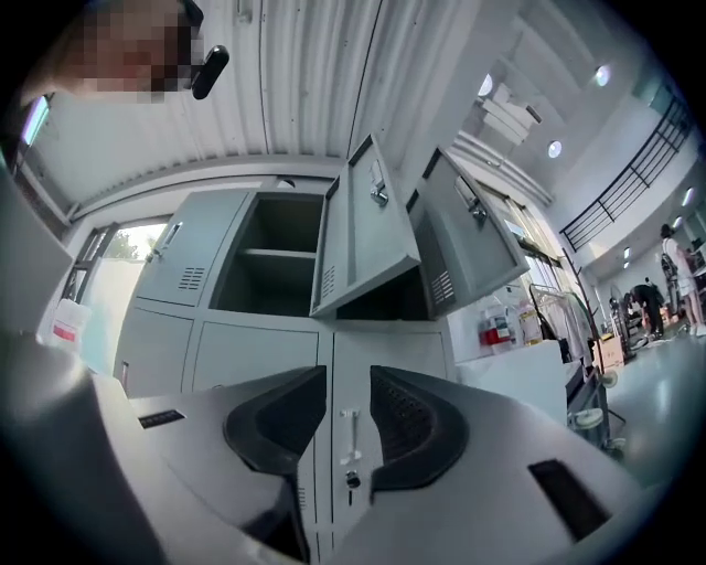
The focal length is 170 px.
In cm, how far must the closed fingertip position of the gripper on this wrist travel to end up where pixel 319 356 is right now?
23.3

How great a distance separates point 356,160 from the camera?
1.360ft

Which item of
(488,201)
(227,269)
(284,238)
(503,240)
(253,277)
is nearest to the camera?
(503,240)

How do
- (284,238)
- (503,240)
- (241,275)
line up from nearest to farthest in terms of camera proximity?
(503,240), (241,275), (284,238)

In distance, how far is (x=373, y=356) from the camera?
1.061ft

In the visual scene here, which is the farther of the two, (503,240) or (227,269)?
(227,269)

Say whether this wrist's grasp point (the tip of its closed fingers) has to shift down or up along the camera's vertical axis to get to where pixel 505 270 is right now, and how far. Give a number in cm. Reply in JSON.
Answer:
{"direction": "up", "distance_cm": 7.3}

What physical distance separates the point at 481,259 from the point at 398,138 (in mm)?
1481

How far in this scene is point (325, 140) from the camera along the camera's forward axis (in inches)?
45.54

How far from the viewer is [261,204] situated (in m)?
0.533

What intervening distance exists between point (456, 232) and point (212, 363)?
593 millimetres

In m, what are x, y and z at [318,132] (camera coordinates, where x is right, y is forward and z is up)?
(-0.278, 1.094, 1.242)

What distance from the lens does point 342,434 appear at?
245 mm

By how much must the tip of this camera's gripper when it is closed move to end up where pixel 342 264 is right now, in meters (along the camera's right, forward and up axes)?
(-0.010, 0.186, 0.086)

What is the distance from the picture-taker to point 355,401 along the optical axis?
27.7 cm

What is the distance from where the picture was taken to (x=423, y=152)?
3.409 feet

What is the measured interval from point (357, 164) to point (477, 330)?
26.07 inches

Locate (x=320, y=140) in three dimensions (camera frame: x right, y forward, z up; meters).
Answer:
(-0.267, 1.157, 1.211)

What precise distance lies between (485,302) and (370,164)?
0.571 m

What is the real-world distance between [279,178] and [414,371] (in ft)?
5.340

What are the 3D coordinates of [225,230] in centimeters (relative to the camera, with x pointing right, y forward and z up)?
(-37.1, 41.2, 15.6)

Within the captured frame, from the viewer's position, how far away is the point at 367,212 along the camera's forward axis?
11.31 inches

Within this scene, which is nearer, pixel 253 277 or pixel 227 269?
pixel 227 269

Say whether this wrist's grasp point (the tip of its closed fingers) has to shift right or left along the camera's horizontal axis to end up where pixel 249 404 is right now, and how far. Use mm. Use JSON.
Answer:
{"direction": "left", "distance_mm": 31}

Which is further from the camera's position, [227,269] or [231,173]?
[231,173]

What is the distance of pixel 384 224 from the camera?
23.6 cm

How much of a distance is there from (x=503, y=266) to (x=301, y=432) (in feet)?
1.082
